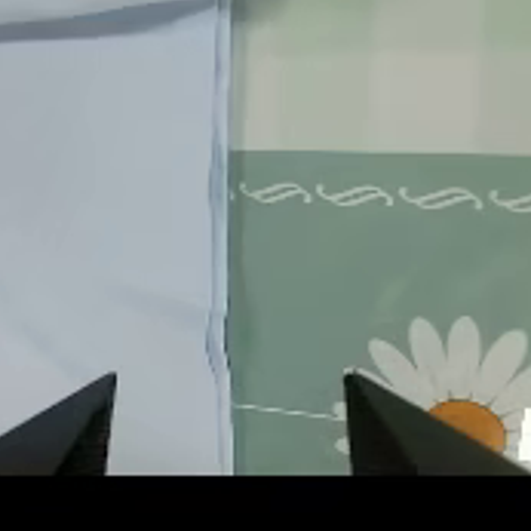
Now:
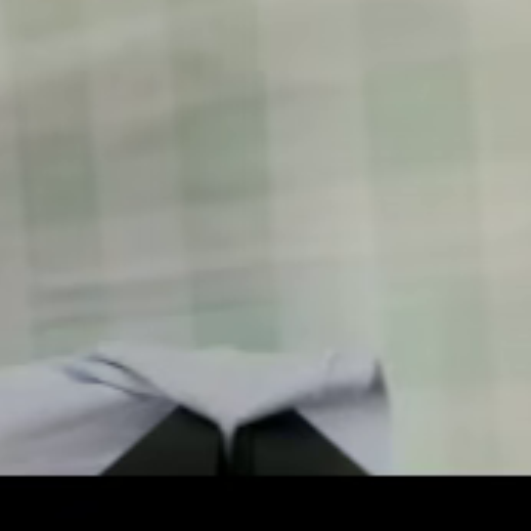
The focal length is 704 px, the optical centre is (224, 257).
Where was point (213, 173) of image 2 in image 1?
out of view
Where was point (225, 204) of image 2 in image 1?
out of view
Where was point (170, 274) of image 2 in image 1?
out of view
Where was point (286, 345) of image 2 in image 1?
out of view
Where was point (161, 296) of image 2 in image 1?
out of view
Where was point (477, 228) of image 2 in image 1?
out of view
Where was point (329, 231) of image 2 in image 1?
out of view
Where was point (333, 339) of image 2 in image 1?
out of view
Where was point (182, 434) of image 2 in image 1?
on the gripper
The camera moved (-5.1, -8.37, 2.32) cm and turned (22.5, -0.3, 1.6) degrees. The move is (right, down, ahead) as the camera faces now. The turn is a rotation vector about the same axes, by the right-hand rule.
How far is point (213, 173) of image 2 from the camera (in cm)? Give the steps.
Match in image 1: out of view, so can't triangulate
Depth by eye ≈ 29.4 cm
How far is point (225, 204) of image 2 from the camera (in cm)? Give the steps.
Match in image 1: out of view, so can't triangulate
Depth by eye ≈ 29.4 cm
